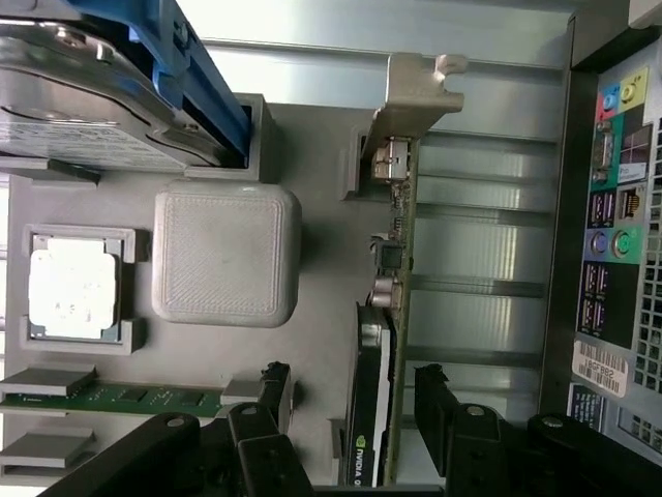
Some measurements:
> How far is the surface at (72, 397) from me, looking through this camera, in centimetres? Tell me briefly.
From the lens, the surface at (72, 397) is about 20.1 centimetres away.
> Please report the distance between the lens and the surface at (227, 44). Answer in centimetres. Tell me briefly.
Relative to the camera, the surface at (227, 44) sits at a depth of 22.2 centimetres.
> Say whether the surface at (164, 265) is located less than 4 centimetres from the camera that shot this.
Nope.
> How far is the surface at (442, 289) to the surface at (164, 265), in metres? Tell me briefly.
The estimated distance from the surface at (164, 265) to the surface at (442, 289) is 0.175 metres.
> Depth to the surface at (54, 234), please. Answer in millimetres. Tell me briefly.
From where the picture was taken, the surface at (54, 234) is about 206 millimetres away.
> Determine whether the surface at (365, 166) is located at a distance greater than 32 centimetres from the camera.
Nope.
